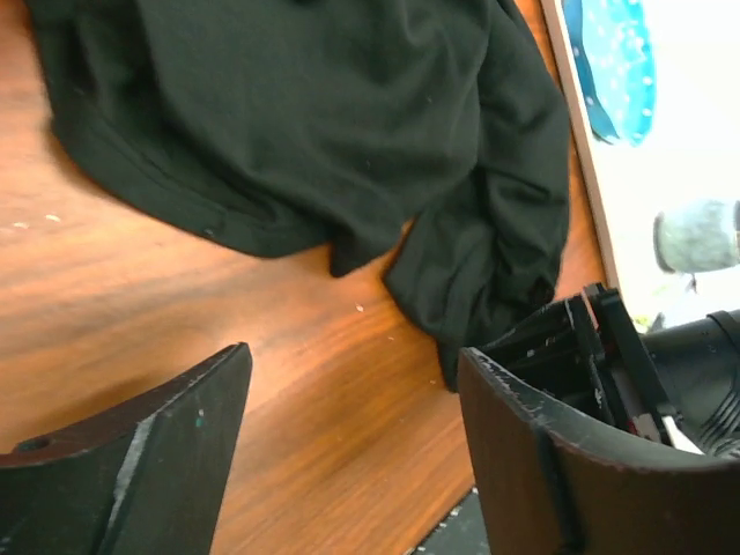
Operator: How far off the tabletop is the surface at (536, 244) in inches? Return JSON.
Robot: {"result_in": 1.3}
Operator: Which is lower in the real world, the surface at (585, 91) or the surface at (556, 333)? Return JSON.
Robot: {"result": "surface at (585, 91)"}
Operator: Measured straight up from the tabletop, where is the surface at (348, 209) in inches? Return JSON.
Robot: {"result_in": 0.9}
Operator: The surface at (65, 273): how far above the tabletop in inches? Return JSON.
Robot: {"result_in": 0.0}
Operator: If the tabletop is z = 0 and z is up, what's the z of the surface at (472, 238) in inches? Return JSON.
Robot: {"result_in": 0.6}
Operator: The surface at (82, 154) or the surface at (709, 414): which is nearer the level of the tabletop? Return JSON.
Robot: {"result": "surface at (82, 154)"}
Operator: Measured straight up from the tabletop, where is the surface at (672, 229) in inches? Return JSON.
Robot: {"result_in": 0.8}
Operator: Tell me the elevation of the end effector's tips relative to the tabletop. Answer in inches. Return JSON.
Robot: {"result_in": 3.2}
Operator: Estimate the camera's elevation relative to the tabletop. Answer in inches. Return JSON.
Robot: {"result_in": 7.8}
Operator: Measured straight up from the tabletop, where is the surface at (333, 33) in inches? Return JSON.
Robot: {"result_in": 0.7}
